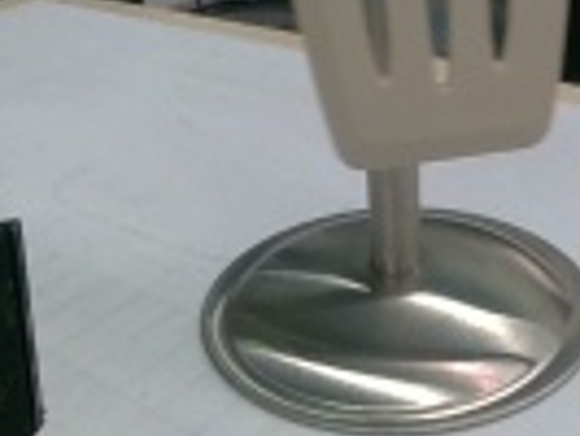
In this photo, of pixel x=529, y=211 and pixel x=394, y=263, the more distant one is pixel x=529, y=211.
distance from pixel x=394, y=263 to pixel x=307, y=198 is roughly 0.106 meters
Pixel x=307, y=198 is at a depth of 0.444 meters.
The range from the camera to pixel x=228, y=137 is 0.516 meters.
